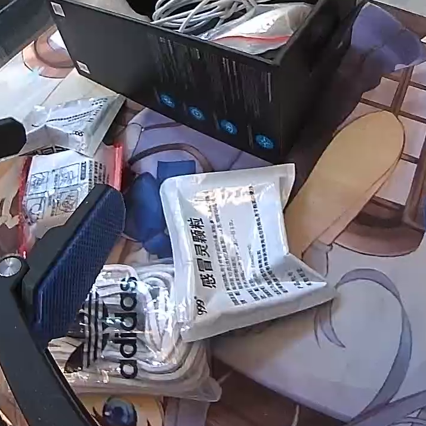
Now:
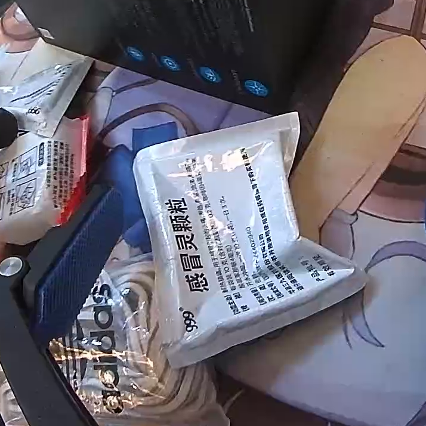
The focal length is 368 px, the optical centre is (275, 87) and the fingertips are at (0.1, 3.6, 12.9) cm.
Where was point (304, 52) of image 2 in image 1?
[304, 118]
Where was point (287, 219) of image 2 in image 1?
[280, 241]
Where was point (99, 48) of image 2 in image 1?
[133, 89]
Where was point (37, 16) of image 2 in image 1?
[79, 52]
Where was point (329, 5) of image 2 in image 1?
[327, 80]
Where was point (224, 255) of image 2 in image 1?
[229, 263]
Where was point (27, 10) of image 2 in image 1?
[70, 45]
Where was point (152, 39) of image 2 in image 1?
[186, 93]
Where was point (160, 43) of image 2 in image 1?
[192, 97]
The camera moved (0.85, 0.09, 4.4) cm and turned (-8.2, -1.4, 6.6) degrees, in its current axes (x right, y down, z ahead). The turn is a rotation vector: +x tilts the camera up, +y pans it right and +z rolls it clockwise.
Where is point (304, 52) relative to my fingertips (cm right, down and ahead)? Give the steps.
Match in image 1: (304, 118)
Lens distortion: small
Corrected for the turn = (304, 118) rotated by (8.2, 1.4, -6.6) degrees = (313, 61)
Disparity in x = 313 - 304 = 9 px, too small to triangulate
Depth by eye ≈ 16.5 cm
Right of the camera = (x - centre x) · depth / focal length = (304 - 275) · 16.5 / 368 = 1.3 cm
Down from the camera = (y - centre y) · depth / focal length = (52 - 87) · 16.5 / 368 = -1.6 cm
Offset = (right, down, depth) - fingertips = (1.3, -1.6, 16.5) - (0.1, 3.6, 12.9) = (1.2, -5.2, 3.6) cm
Between the fingers? no
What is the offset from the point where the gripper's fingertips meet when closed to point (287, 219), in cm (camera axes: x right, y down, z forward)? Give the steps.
Match in image 1: (280, 241)
Lens distortion: too large to triangulate
Depth by eye ≈ 11.1 cm
Right of the camera ≈ 0.4 cm
Down from the camera ≈ 4.2 cm
Offset = (right, down, depth) - fingertips = (0.4, 4.2, 11.1) - (0.1, 3.6, 12.9) = (0.3, 0.6, -1.8) cm
Between the fingers? yes
